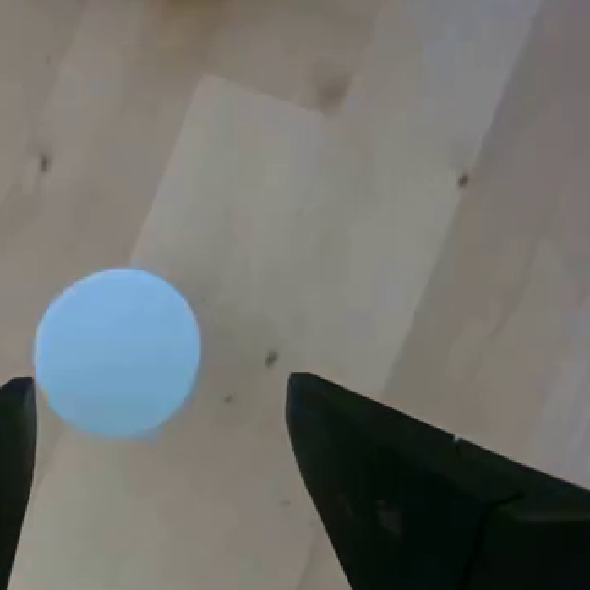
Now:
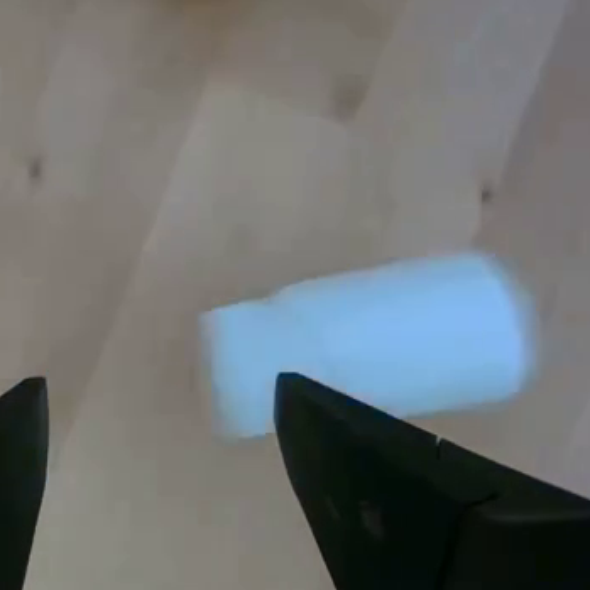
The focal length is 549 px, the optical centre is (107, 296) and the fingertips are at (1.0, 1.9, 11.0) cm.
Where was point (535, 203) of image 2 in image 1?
[509, 188]
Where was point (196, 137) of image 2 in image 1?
[190, 129]
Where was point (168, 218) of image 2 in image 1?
[162, 204]
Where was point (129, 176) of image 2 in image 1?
[128, 166]
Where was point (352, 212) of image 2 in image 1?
[334, 197]
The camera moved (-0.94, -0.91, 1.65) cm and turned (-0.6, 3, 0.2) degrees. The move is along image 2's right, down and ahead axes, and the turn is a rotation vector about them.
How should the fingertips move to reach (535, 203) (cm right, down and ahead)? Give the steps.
Match in image 1: (509, 188)
Lens distortion: small
Corrected for the turn = (509, 188) rotated by (0.6, -3, -0.2) degrees = (467, 185)
Disparity in x = 467 - 535 = -68 px
Pixels from centre = 467 - 107 = 360 px
Depth = (focal length * move right - pixels from centre * move ahead) / disparity = (549 * (-0.94) - 360 * 1.65) / (-68) = (-516.06 - 594) / (-68) = -1110.06 / (-68) = 16.3 cm
Right of the camera ≈ 12.9 cm
Down from the camera ≈ -2.8 cm
From the fingertips = (right, down, depth) - fingertips = (12.9, -2.8, 16.3) - (1.0, 1.9, 11.0) = (11.9, -4.7, 5.3) cm
Would the fingertips close on that exact spot? no
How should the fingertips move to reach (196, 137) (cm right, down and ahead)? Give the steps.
Match in image 1: (190, 129)
Lens distortion: small
Corrected for the turn = (190, 129) rotated by (0.6, -3, -0.2) degrees = (160, 124)
Disparity in x = 160 - 196 = -36 px
Pixels from centre = 160 - 107 = 53 px
Depth = (focal length * move right - pixels from centre * move ahead) / disparity = (549 * (-0.94) - 53 * 1.65) / (-36) = (-516.06 - 87.45) / (-36) = -603.51 / (-36) = 16.8 cm
Right of the camera = (x - centre x) * depth / focal length = (196 - 107) * 16.8 / 549 = 2.7 cm
Down from the camera = (y - centre y) * depth / focal length = (137 - 296) * 16.8 / 549 = -4.9 cm
From the fingertips = (right, down, depth) - fingertips = (2.7, -4.9, 16.8) - (1.0, 1.9, 11.0) = (1.7, -6.8, 5.8) cm
Would the fingertips close on that exact spot? no
